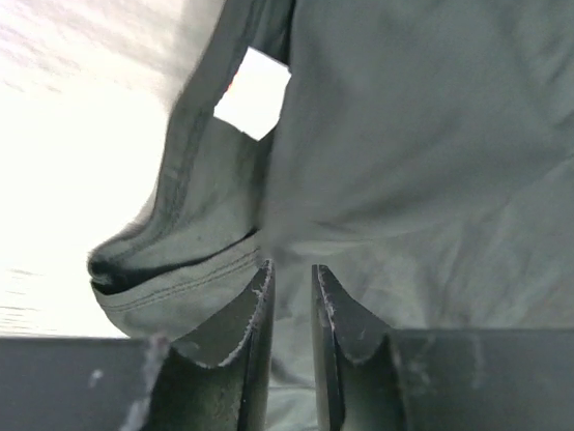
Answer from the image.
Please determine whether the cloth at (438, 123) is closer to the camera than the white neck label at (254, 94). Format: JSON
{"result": false}
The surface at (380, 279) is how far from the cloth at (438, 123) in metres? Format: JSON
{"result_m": 0.109}
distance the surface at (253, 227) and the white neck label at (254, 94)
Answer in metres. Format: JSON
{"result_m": 0.069}
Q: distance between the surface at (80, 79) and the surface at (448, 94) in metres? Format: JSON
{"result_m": 0.149}
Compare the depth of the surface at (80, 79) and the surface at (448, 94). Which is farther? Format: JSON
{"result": "surface at (448, 94)"}
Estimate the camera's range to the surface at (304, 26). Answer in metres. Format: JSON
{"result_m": 0.147}
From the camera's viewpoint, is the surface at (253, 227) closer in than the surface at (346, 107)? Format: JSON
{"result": false}
